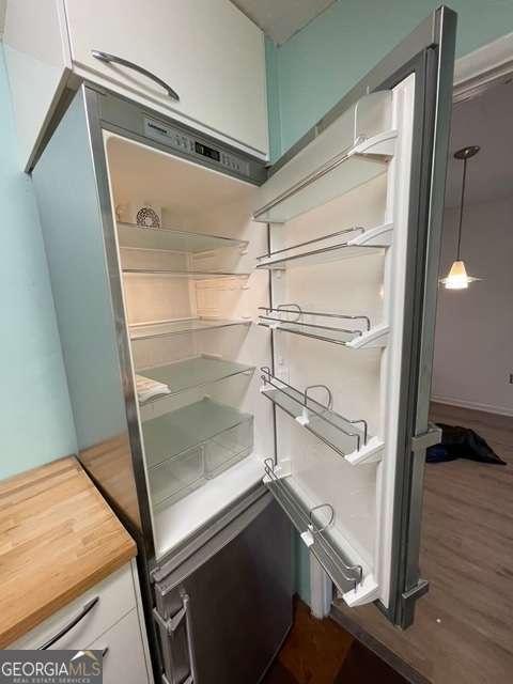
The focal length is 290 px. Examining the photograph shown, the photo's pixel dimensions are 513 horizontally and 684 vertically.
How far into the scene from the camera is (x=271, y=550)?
3.76ft

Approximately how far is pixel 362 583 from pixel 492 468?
8.84ft

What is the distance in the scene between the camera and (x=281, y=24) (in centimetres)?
102

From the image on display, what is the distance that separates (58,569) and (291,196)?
1102 mm

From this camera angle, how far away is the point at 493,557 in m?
1.69

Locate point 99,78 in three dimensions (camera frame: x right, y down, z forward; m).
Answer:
(-0.34, -0.56, 0.61)

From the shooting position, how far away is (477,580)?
1.56 m

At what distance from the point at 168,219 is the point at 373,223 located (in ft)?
3.51

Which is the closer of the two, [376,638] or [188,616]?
[188,616]

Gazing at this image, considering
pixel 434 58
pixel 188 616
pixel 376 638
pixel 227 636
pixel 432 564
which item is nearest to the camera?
pixel 434 58

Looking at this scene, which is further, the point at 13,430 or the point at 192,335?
the point at 192,335

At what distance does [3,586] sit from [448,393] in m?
5.09

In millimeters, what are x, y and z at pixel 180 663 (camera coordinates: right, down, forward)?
(-221, 930, 826)

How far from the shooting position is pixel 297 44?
3.52ft

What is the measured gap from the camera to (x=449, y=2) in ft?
2.33

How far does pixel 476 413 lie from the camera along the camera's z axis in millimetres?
3914

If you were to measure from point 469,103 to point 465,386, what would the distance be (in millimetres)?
3700

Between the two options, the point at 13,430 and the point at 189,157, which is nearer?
the point at 189,157

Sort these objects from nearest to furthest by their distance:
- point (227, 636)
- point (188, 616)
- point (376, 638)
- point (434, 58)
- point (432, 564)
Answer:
point (434, 58)
point (188, 616)
point (227, 636)
point (376, 638)
point (432, 564)

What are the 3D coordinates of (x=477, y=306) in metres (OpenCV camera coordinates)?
(3.13, -0.51, 4.05)

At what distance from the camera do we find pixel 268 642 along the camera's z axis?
1.20 meters

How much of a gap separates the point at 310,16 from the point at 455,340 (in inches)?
176

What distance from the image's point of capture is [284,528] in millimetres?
1231
